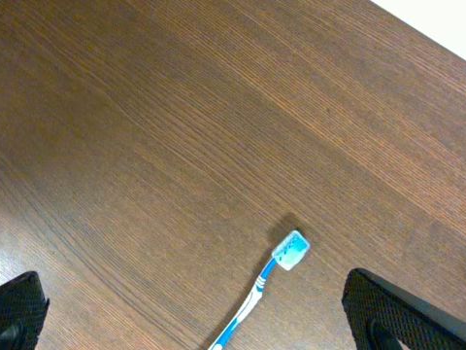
In this image, the toothbrush at (288, 253) sits on the gripper's right.
Projected onto the approach axis, the distance from the fingertips to the toothbrush at (288, 253) comes to 0.18 m.
